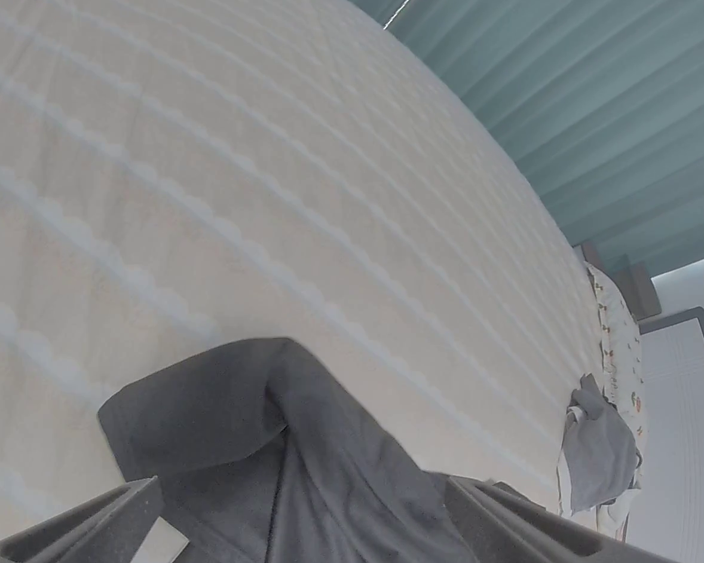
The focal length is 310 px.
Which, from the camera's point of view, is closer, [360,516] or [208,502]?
[208,502]

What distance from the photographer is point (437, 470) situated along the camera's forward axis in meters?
0.272

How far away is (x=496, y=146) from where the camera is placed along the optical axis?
3.105 feet

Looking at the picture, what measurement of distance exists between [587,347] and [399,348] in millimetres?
818

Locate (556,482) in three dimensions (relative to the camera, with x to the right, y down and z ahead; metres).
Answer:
(0.382, 0.336, 0.438)

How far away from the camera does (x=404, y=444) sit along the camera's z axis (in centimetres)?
25.9

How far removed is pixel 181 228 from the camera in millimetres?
211

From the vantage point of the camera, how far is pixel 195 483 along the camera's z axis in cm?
14.3

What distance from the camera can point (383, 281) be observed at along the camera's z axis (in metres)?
0.323

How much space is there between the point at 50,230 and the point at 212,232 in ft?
0.389

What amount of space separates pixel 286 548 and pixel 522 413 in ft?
1.315

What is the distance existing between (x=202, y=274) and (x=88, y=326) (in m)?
0.086

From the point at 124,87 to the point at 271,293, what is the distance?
25.1cm

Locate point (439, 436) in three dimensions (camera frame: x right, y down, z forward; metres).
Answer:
(0.094, 0.154, 0.291)

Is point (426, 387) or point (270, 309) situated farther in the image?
point (426, 387)

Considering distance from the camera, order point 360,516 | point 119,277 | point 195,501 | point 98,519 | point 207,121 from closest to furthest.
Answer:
point 98,519
point 195,501
point 119,277
point 360,516
point 207,121

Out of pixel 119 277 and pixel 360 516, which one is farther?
pixel 360 516

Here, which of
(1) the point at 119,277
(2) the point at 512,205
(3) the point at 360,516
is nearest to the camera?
(1) the point at 119,277

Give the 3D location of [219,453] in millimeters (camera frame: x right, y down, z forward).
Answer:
(-75, 98, 149)

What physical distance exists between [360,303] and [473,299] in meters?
0.214

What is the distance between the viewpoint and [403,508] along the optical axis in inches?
8.47

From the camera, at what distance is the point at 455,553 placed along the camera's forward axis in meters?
0.232

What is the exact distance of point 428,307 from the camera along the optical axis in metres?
0.355
